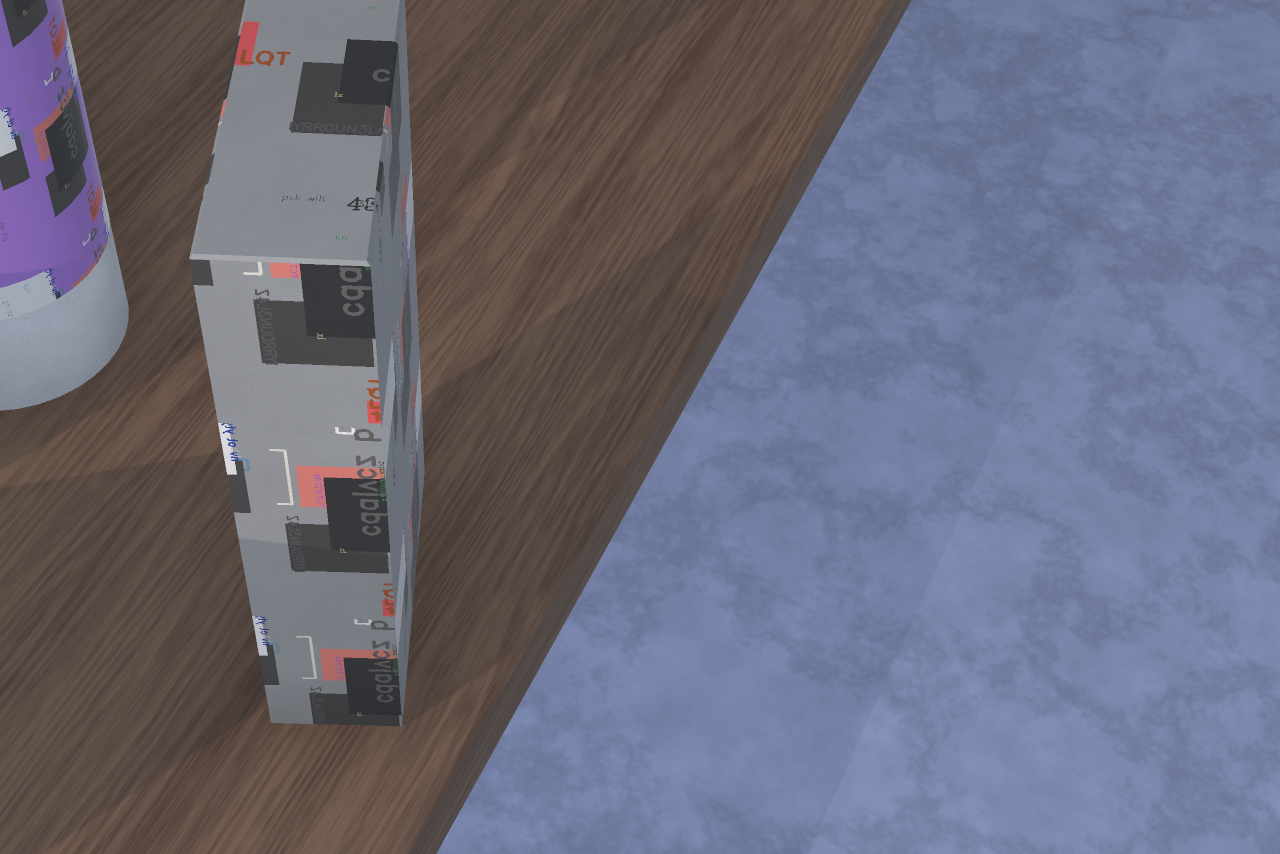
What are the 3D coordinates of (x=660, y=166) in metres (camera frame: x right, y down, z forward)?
(0.008, -0.096, 0.659)

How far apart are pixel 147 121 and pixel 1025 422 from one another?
1.32 meters

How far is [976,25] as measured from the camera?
7.431ft

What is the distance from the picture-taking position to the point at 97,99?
662 mm

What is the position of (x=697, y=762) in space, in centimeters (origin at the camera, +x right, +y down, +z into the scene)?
(5.0, 29.3, 155.7)

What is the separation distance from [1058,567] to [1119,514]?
99 mm

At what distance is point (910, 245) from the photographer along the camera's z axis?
1996 millimetres

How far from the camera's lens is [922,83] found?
2.18m

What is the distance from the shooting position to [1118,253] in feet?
6.59

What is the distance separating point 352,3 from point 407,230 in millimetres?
63

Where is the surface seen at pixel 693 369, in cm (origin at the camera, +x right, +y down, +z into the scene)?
(1.8, -2.0, 61.2)

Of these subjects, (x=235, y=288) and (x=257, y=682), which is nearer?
(x=235, y=288)

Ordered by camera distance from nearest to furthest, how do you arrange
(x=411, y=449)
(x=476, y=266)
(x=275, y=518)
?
1. (x=275, y=518)
2. (x=411, y=449)
3. (x=476, y=266)

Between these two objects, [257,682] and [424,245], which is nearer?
[257,682]

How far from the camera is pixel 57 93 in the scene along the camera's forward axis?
50.1 cm

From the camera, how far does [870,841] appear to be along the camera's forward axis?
1.52m

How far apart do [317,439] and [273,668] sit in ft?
0.32

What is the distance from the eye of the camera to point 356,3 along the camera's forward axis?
41.5 centimetres

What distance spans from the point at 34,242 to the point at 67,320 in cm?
3.6

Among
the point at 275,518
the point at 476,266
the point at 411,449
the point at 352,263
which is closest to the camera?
the point at 352,263

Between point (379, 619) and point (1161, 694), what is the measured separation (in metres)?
1.31

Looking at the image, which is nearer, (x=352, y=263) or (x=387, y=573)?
(x=352, y=263)

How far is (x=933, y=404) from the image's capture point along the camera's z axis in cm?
184.5
